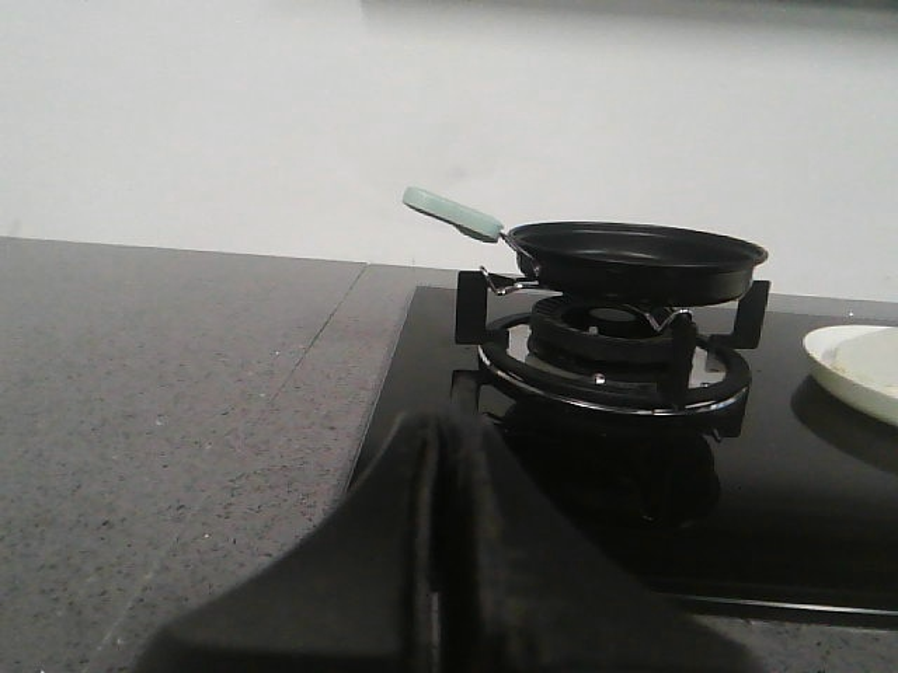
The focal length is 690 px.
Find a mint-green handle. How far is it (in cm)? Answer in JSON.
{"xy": [452, 213], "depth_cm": 36.7}
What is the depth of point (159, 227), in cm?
75.3
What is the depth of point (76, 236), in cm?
76.1
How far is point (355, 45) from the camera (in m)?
0.69
